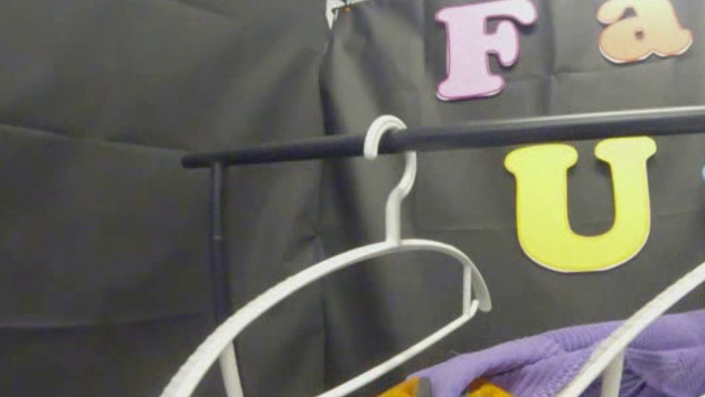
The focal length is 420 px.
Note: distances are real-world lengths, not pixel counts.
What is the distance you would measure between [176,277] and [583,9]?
1.291m

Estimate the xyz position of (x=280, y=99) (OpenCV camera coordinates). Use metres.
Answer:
(-0.220, -0.323, 1.181)

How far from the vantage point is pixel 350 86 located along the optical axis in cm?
125.5

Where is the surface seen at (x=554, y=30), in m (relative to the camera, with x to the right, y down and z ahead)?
(0.525, -0.506, 0.924)

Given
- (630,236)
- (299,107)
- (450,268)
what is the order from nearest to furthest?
1. (630,236)
2. (450,268)
3. (299,107)

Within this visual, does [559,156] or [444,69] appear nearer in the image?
[559,156]

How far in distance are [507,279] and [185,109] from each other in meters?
0.874

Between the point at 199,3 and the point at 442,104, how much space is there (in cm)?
76.1

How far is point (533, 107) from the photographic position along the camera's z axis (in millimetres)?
918

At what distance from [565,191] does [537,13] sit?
597 millimetres

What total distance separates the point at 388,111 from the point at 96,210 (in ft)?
2.678

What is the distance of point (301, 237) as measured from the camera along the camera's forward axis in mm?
1132

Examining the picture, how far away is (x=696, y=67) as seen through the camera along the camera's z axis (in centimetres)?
67.7

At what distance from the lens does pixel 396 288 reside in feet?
3.136

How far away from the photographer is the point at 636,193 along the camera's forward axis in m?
0.699

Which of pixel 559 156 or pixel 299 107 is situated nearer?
pixel 559 156

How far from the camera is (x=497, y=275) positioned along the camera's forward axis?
2.756 feet

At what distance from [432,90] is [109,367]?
1.136 m

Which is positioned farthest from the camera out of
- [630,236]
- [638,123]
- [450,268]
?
[450,268]

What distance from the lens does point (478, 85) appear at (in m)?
1.016

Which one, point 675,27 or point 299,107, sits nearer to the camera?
point 675,27

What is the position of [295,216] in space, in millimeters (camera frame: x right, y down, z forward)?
(-157, 58, 1135)

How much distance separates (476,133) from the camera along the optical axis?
26.3 centimetres
